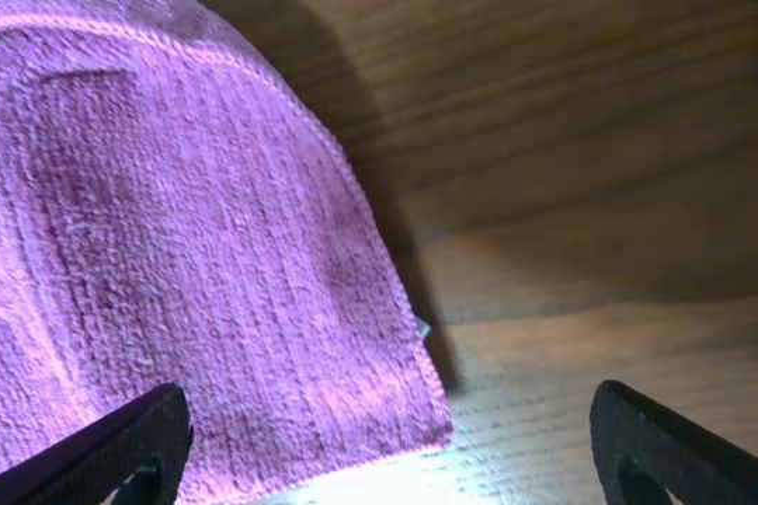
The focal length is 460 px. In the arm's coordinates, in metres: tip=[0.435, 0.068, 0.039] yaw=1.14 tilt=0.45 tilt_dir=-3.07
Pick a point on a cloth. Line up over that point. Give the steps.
Cloth: at (164, 253)
Going straight down, the gripper lands at: (411, 368)
Offset right in the picture: about -0.080 m
Offset up in the picture: about 0.032 m
Picture right, in the arm's axes = (cos(yaw), sin(yaw)) = (cos(1.14), sin(1.14)) = (0.418, 0.909)
Picture up, in the arm's axes = (-sin(yaw), cos(yaw)) = (-0.909, 0.418)
Move = offset right * picture right + offset up * picture up = -0.080 * (0.418, 0.909) + 0.032 * (-0.909, 0.418) = (-0.063, -0.059) m
Target = tip + move = (0.435, 0.068) + (-0.063, -0.059) = (0.372, 0.009) m
Distance to move = sqrt((-0.063)^2 + (-0.059)^2) = 0.086 m
Lined up already (within 0.02 m)? 0.086 >= 0.02, so no
